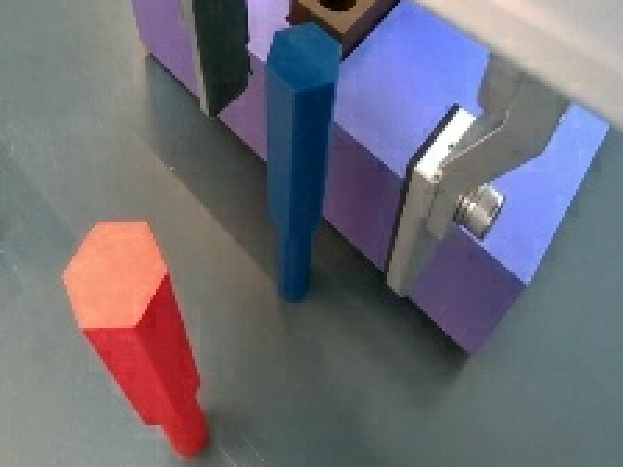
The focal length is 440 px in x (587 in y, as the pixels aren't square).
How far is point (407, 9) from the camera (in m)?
0.204
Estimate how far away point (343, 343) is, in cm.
19.6
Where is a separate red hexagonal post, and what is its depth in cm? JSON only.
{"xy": [120, 290], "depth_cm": 9.2}
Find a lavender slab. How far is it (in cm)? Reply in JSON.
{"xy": [399, 84], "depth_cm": 18.4}
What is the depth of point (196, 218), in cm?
22.2
